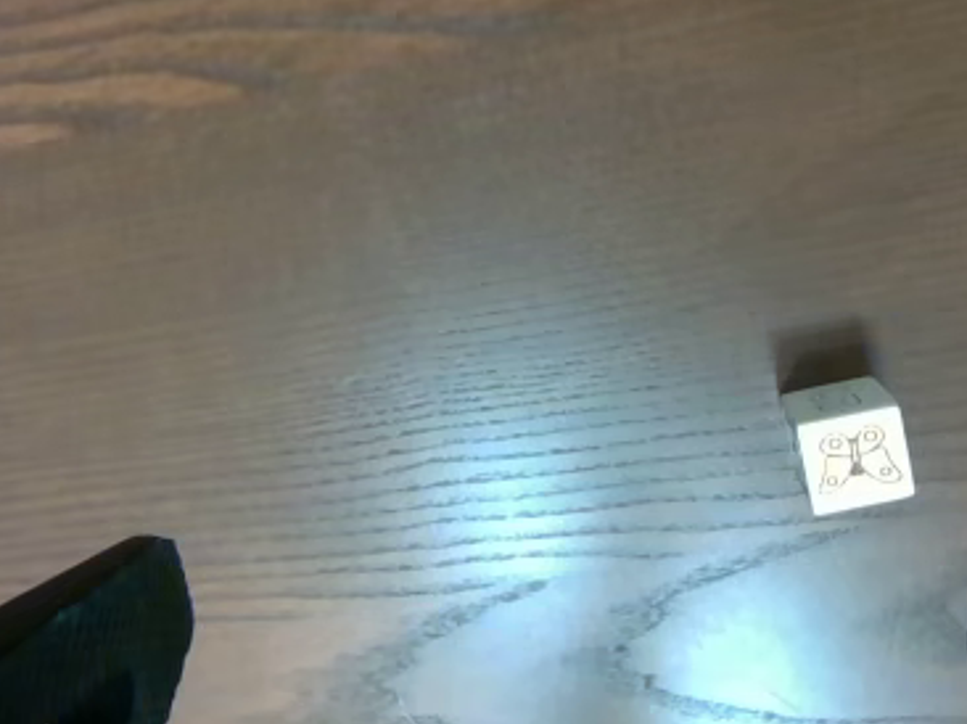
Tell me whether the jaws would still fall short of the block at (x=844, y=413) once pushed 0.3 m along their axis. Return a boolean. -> false
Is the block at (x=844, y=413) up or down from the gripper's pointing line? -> down
